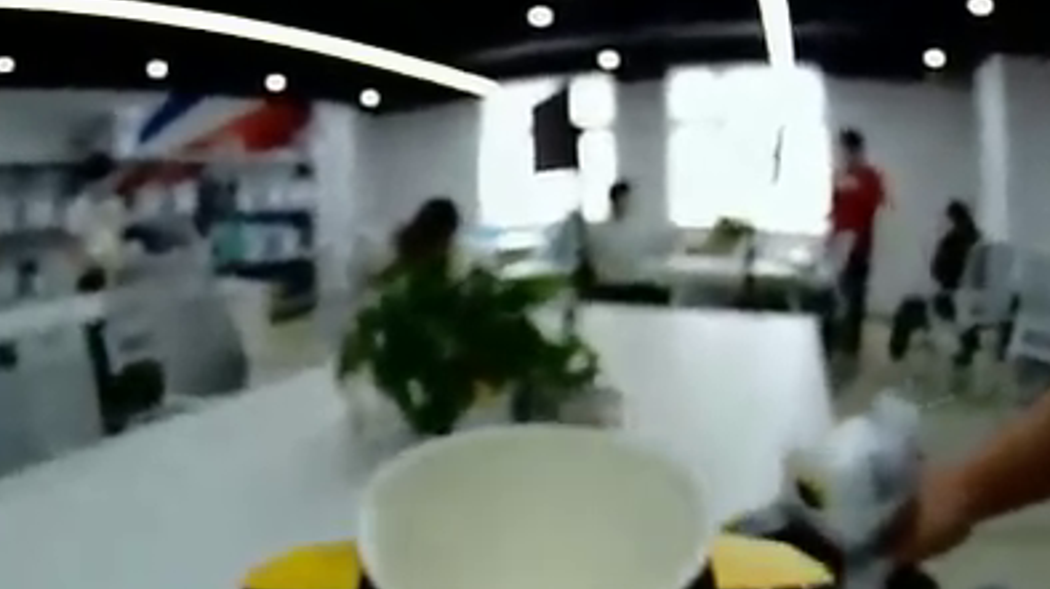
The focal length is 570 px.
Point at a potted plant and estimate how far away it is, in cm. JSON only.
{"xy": [449, 339], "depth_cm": 75.5}
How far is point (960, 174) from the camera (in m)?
3.805
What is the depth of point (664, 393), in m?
1.131
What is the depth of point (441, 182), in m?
5.975
